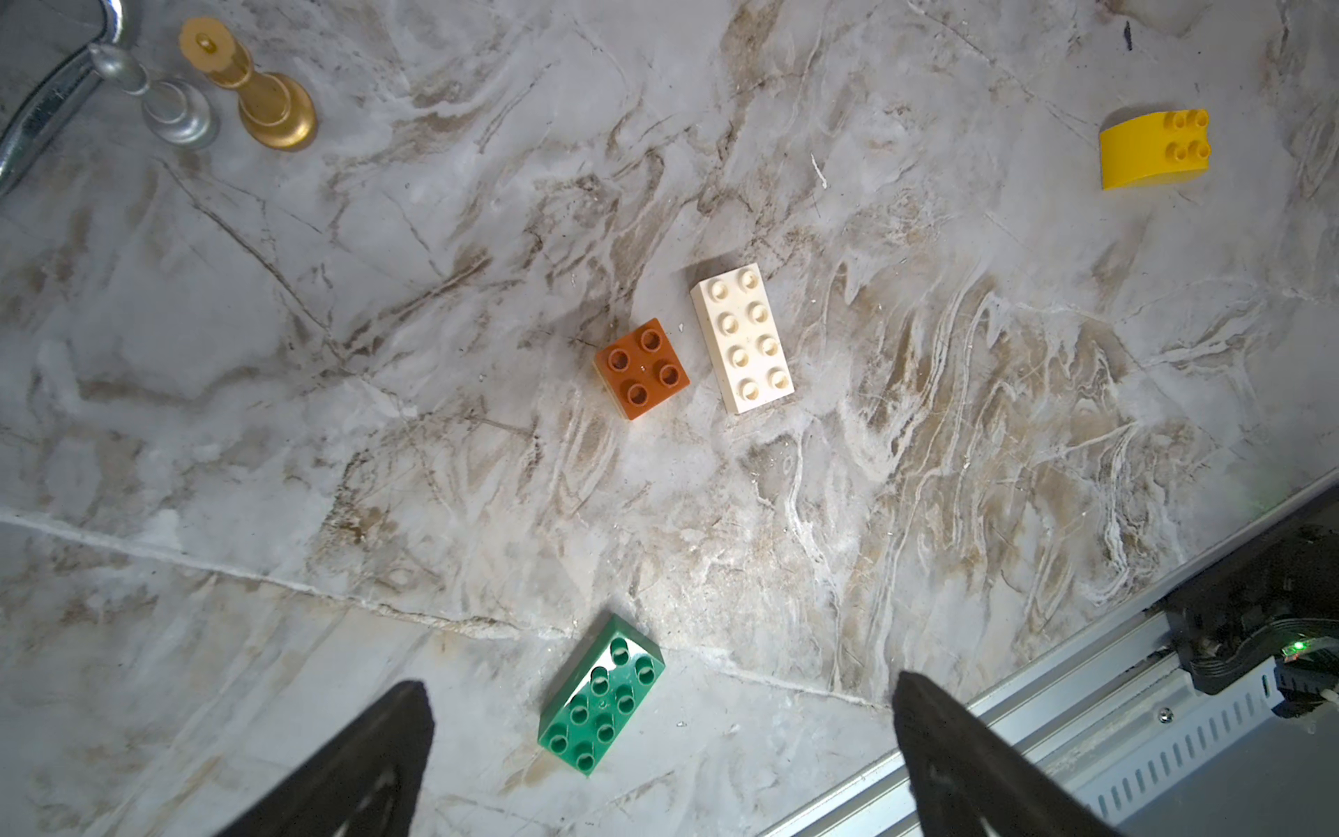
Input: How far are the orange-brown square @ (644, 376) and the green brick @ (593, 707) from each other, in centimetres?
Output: ~15.4 cm
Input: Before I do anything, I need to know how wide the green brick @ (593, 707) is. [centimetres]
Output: ~3.6 cm
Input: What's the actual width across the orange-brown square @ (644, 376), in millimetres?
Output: ~33 mm
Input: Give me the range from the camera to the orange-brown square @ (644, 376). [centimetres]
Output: ~20.7 cm
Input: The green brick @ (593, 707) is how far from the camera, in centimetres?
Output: ~23.1 cm
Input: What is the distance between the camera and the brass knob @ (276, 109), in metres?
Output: ~0.197 m
